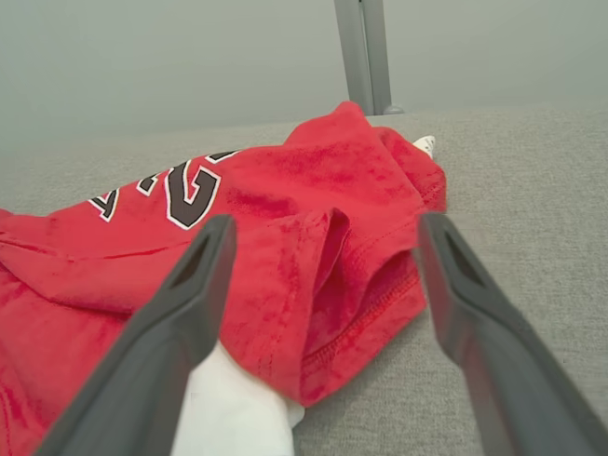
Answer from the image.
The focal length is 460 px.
The z-distance from the camera to pixel [110, 69] is 83.5 centimetres.
Out of pixel [248, 336] and pixel [597, 91], the one further from the camera is pixel [597, 91].
Straight-line distance, pixel [597, 91] to pixel [248, 336]: 71.0 centimetres.
The picture puts pixel [66, 271] at a depth of 28.9 centimetres.
